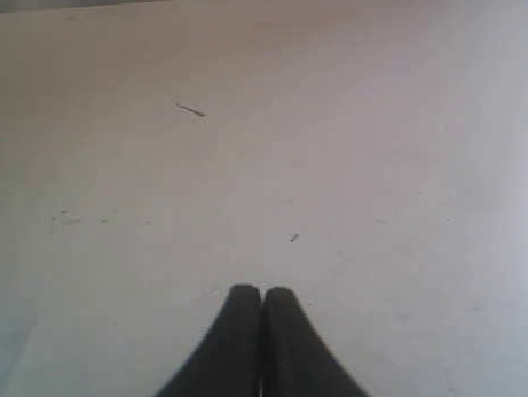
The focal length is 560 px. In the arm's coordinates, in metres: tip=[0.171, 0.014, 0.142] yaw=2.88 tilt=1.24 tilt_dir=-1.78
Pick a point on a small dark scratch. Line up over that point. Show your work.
Small dark scratch: pixel (195, 111)
Going straight down, the gripper lands: below the picture
Offset right in the picture: about -0.072 m
Offset up in the picture: about 0.314 m
Picture right, in the arm's axes = (cos(yaw), sin(yaw)) = (cos(2.88), sin(2.88)) = (-0.966, 0.259)
Picture up, in the arm's axes = (-sin(yaw), cos(yaw)) = (-0.259, -0.966)
Move = offset right * picture right + offset up * picture up = -0.072 * (-0.966, 0.259) + 0.314 * (-0.259, -0.966) = (-0.012, -0.322) m
Target = tip + move = (0.171, 0.014) + (-0.012, -0.322) = (0.159, -0.308) m
Distance to move = sqrt((-0.012)^2 + (-0.322)^2) = 0.322 m
Lined up before moving (within 0.02 m)? 0.322 >= 0.02, so no
